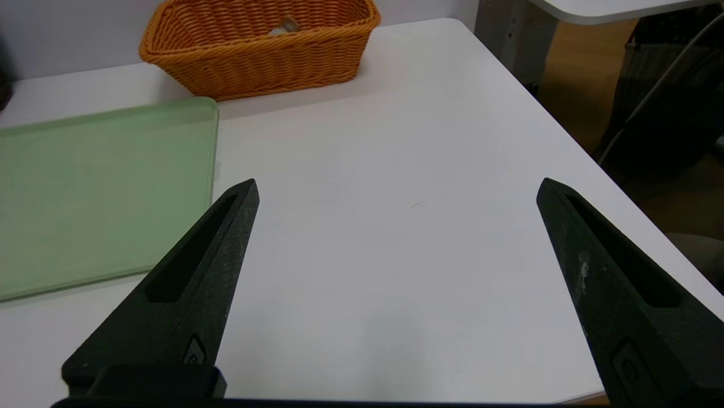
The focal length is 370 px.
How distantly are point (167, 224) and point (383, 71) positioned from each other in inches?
13.70

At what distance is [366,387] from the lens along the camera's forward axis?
0.247 m

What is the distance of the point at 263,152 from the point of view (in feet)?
1.370

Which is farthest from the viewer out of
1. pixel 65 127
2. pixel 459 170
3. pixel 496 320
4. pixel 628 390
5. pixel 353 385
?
pixel 65 127

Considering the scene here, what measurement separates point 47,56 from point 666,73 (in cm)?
163.6

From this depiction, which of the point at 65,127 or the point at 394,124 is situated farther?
the point at 65,127

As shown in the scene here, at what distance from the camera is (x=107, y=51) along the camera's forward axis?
0.574 metres

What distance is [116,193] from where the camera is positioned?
38.3 cm

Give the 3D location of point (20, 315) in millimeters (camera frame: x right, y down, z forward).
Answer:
(-281, 89, 296)

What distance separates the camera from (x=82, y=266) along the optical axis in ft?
1.064

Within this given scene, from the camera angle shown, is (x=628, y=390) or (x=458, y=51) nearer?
(x=628, y=390)

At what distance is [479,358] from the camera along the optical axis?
0.255m

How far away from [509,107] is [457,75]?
0.316ft

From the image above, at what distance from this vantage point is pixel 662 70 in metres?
1.270

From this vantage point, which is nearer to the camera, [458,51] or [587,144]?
[458,51]

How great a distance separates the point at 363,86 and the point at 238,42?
167 mm

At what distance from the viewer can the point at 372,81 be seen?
0.510 metres

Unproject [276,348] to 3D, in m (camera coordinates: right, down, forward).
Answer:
(-0.065, 0.104, 0.268)

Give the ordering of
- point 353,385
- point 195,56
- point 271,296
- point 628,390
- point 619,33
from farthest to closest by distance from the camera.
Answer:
point 619,33 > point 195,56 > point 271,296 > point 353,385 > point 628,390

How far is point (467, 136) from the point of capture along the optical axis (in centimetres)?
41.4

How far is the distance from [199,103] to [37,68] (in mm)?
317

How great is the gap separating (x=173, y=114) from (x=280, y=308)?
1.084 ft

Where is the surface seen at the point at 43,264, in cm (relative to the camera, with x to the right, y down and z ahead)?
(-29.0, 5.3, 32.7)
